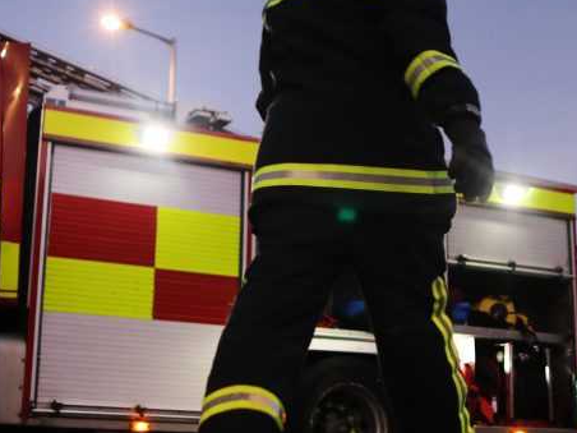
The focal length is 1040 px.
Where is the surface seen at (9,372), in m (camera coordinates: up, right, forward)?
(-0.88, -1.57, 5.80)

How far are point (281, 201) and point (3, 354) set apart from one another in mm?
3290

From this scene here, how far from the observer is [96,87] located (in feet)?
23.7

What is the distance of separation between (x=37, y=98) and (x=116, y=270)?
1150 millimetres

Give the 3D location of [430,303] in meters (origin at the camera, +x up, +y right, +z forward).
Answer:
(-0.25, 0.41, 3.05)

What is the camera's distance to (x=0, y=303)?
580 cm

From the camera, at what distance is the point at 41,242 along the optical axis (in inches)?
237

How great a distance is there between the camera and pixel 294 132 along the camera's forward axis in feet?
10.2

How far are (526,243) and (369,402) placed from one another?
90.5 inches

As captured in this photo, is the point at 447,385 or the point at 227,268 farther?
the point at 227,268

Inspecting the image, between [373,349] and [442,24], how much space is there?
3.53m

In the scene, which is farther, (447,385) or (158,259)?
(158,259)

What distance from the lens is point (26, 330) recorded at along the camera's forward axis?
589 cm

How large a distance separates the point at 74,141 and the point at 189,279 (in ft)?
3.68

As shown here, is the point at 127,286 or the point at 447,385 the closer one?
the point at 447,385

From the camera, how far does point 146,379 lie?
20.5 ft

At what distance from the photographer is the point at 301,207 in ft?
9.88

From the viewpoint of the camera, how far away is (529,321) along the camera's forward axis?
26.0 ft

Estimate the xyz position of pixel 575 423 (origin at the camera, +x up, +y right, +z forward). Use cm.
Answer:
(-149, 206, 764)

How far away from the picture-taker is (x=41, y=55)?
6.95 m

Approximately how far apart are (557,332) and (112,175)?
12.1 feet
